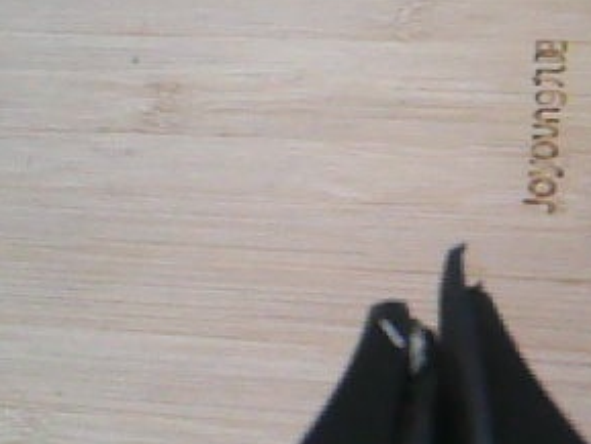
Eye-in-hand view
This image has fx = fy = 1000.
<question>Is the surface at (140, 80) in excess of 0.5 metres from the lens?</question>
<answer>no</answer>
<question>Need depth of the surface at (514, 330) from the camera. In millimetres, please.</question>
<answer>243</answer>
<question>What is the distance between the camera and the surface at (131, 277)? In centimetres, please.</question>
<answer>27.6</answer>
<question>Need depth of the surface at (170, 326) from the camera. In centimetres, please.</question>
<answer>26.3</answer>
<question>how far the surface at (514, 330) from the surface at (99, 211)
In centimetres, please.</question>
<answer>12.1</answer>
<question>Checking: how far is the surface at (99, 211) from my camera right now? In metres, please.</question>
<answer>0.292</answer>
